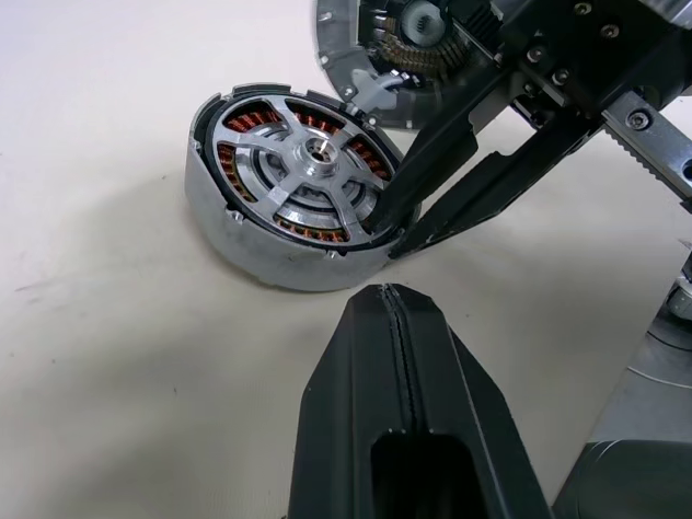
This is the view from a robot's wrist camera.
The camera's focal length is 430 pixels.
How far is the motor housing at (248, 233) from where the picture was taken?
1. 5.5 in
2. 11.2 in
1
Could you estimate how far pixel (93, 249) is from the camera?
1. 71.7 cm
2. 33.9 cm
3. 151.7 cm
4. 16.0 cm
4
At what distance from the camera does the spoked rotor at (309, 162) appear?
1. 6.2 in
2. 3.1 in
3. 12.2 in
1
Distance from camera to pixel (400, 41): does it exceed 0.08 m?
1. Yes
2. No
1
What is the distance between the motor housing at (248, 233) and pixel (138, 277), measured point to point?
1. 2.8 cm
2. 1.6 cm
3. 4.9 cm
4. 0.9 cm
3
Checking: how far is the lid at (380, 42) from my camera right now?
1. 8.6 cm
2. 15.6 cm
2
